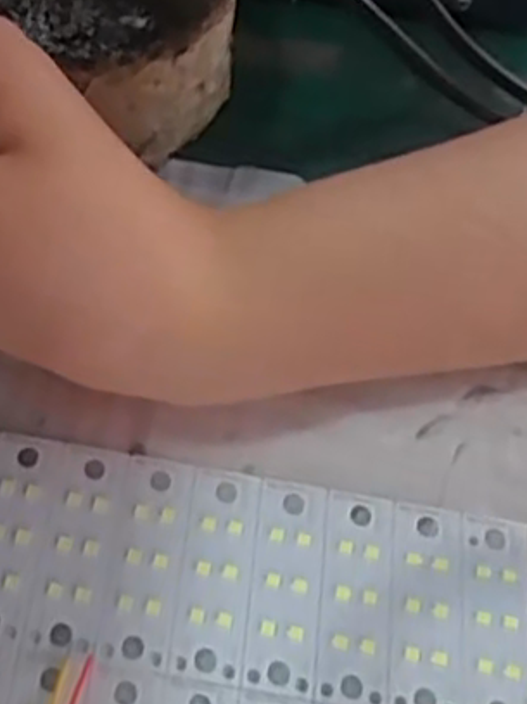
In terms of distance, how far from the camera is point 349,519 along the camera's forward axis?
25.2cm

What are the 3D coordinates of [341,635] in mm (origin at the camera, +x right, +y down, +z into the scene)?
(16, 61, 241)

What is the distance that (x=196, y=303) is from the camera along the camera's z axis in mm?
213

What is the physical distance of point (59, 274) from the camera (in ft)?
0.646

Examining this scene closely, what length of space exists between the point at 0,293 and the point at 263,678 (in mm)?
103

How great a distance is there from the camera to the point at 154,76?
255 millimetres

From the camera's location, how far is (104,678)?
0.756 ft

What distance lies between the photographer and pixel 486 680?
0.795 feet

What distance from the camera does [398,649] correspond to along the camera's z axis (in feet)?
0.794

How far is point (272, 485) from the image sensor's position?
0.829 feet

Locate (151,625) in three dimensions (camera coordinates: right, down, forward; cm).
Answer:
(-2.5, 5.9, 23.6)

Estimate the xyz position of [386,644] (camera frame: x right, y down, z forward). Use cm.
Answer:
(2.6, 6.3, 24.2)

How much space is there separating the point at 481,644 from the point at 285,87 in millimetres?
167

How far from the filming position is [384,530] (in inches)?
9.93
